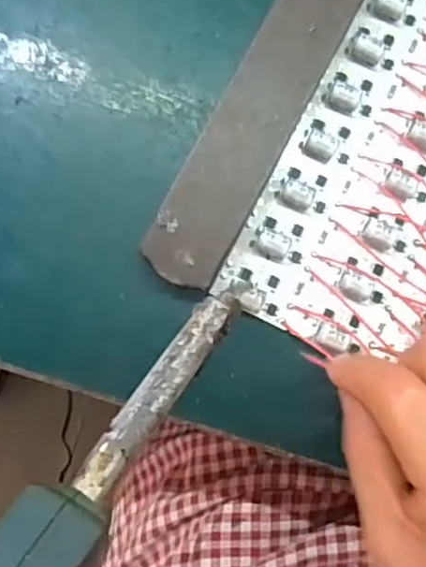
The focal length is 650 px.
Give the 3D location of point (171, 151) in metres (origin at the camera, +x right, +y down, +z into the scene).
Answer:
(-0.018, -0.060, 0.290)

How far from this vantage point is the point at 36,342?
28.4 centimetres

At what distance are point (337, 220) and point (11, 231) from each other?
142mm

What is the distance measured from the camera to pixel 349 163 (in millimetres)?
291

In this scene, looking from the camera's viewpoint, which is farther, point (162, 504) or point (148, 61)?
point (162, 504)

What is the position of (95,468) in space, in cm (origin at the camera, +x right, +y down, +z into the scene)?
(-3.5, 5.5, 20.1)

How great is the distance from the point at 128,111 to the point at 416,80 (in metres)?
0.134

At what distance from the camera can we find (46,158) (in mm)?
288

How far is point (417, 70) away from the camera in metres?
0.295

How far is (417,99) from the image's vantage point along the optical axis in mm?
293

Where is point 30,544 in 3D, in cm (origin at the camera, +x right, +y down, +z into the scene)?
(-4.7, 6.8, 17.8)

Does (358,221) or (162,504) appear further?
(162,504)

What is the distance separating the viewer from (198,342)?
22.7 centimetres

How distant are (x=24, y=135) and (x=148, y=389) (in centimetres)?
13.8

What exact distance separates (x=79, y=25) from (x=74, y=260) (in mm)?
108

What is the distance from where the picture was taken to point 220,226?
273 millimetres

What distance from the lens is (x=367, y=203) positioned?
289mm

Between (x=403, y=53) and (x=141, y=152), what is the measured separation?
131 millimetres

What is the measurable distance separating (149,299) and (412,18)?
181 mm

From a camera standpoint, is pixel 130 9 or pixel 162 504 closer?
pixel 130 9

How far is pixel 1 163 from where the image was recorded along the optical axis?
0.940 ft
